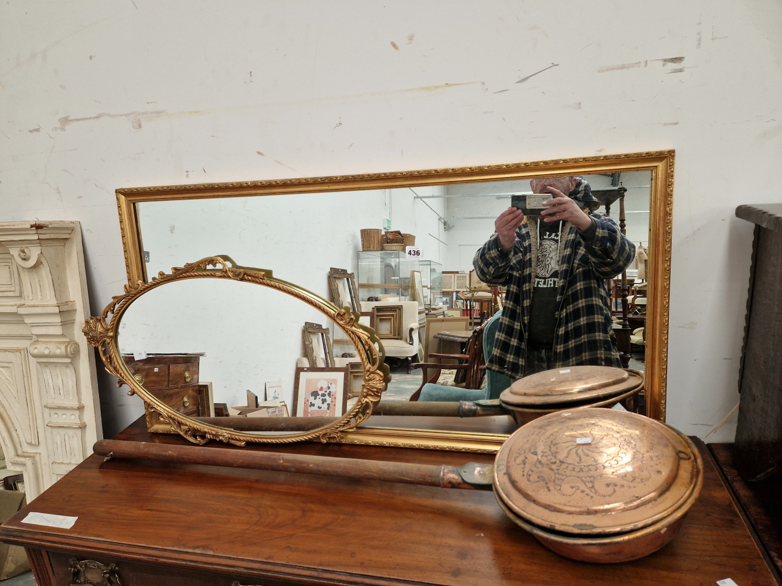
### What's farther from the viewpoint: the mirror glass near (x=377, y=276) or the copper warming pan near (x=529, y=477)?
It's the mirror glass.

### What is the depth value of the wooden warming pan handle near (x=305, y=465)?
Its depth is about 102.0cm.

